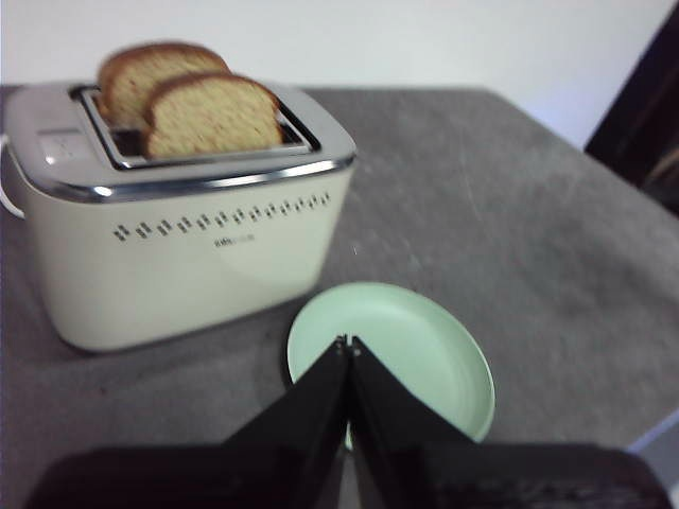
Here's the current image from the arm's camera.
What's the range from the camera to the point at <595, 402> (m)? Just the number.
0.512

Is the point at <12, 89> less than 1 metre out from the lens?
Yes.

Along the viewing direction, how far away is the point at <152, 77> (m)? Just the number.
0.359

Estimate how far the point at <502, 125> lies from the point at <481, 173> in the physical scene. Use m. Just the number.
0.234

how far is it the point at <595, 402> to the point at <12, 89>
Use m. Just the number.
0.835

